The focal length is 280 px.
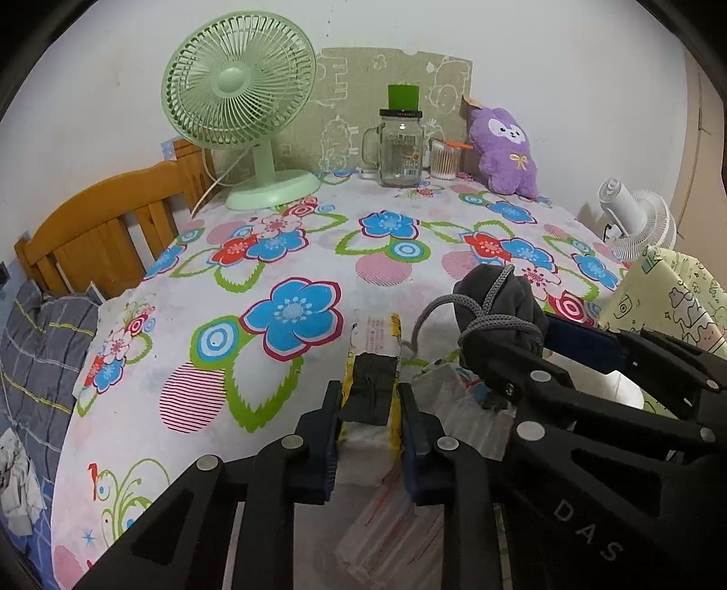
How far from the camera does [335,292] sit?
24.2 cm

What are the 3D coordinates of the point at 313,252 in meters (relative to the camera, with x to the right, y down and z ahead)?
(-0.058, -0.071, 0.294)

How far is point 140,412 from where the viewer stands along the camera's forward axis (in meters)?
0.149

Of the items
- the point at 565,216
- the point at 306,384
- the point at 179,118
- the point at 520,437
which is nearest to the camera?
the point at 520,437

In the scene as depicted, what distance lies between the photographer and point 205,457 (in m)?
0.067

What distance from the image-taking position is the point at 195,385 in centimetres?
17.1

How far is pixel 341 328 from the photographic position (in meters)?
0.211

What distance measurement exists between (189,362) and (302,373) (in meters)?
0.096

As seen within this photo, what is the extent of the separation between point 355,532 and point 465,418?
0.088 m

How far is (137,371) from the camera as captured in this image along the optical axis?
0.175 m

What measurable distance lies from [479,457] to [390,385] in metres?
0.047

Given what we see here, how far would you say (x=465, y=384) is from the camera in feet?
0.560

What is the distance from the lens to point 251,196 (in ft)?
1.314

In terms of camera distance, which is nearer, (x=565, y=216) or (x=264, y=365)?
(x=264, y=365)

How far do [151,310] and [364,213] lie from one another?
29.4 cm

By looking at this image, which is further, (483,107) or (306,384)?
(483,107)

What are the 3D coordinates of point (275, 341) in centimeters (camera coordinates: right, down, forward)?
(-6.9, 1.8, 20.3)

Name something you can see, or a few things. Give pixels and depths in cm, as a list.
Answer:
- floral tablecloth (291, 254): 29.1 cm
- yellow tissue pack (370, 395): 10.3 cm
